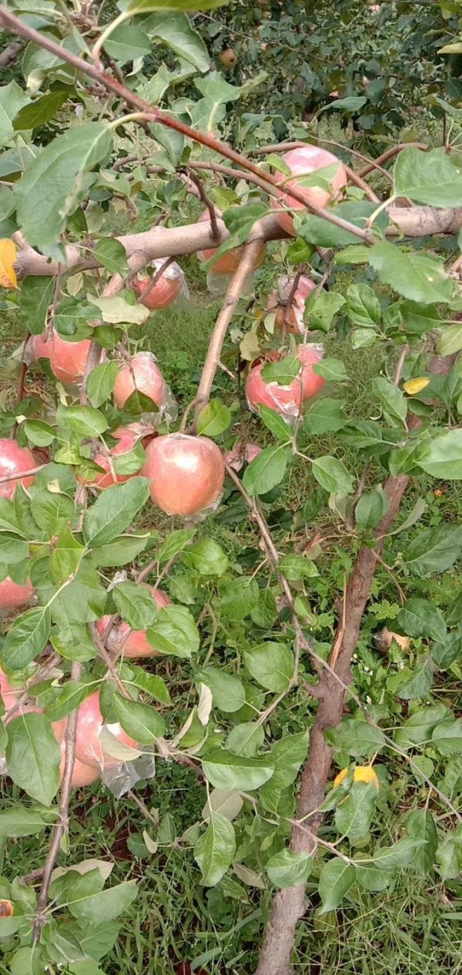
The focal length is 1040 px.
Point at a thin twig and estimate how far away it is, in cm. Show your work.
Pixel: (62, 813)
Edges: (35, 944), (82, 665)
Span in pixels = √((82 − 35)² + (944 − 665)²) = 283 px
True span ≈ 25.7 cm
Depth = focal length × true span ÷ span in pixels = 1040 × 25.7 ÷ 283 = 94.4 cm
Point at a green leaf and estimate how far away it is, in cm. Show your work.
Pixel: (59, 183)
Edges: (28, 242), (92, 122)
Span in pixels = √((92 − 28)² + (242 − 122)²) = 136 px
True span ≈ 8.8 cm
Depth = focal length × true span ÷ span in pixels = 1040 × 8.8 ÷ 136 = 67.3 cm
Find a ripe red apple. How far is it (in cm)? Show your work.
Pixel: (308, 193)
Edges: (278, 222), (328, 152)
Span in pixels = √((328 − 278)² + (222 − 152)²) = 86 px
True span ≈ 8.7 cm
Depth = focal length × true span ÷ span in pixels = 1040 × 8.7 ÷ 86 = 105.2 cm
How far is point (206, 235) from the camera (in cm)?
106.9
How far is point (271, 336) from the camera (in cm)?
129.0
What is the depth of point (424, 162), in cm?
75.7
